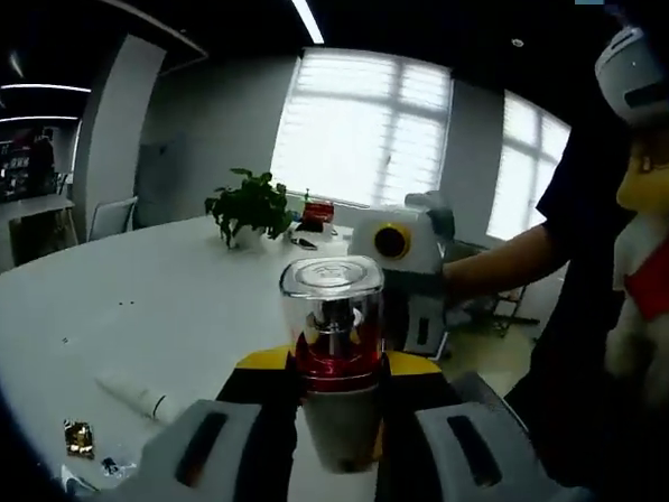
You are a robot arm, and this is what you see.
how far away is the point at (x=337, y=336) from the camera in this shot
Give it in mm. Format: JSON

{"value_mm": 84}

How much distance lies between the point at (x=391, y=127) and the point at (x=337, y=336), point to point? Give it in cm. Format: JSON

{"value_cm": 252.1}

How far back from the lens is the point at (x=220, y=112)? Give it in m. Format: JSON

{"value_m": 2.289}

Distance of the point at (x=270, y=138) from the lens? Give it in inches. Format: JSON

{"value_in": 91.2}

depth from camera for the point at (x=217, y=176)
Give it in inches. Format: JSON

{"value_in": 97.2}

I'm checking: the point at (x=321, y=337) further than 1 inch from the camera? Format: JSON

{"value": true}

